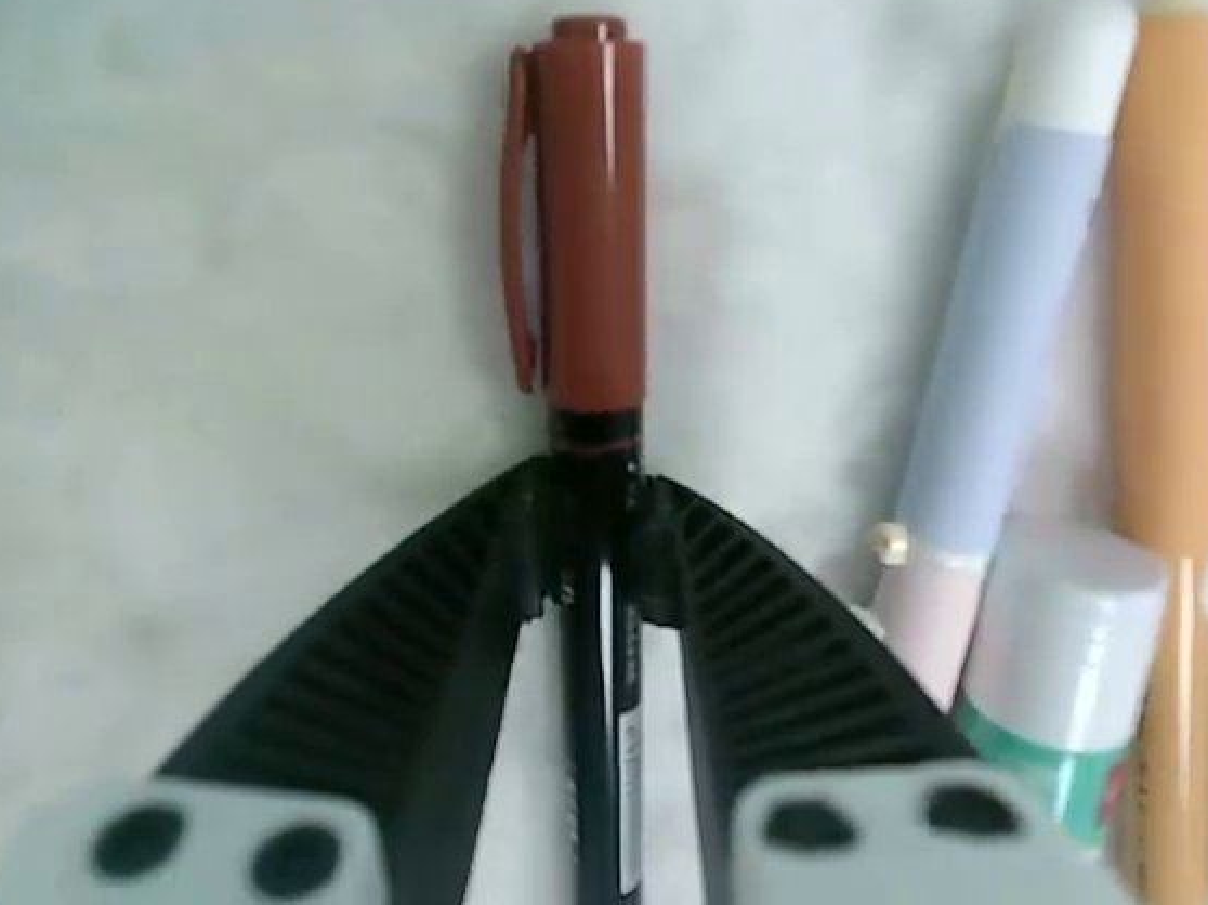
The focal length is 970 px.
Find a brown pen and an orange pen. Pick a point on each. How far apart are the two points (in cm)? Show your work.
Brown pen: pixel (576, 213), depth: about 11.1 cm
Orange pen: pixel (1172, 299), depth: about 11.7 cm
Offset in the image plane: about 7.1 cm
Depth offset = 11.7 - 11.1 = 0.6 cm
Total distance = sqrt(offset in the image plane^2 + depth offset^2) = sqrt(7.1^2 + 0.6^2) = 7.1 cm
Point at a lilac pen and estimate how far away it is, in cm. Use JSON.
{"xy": [999, 321], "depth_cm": 11.5}
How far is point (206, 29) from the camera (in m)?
0.109
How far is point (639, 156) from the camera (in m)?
0.112
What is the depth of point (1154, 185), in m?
0.114
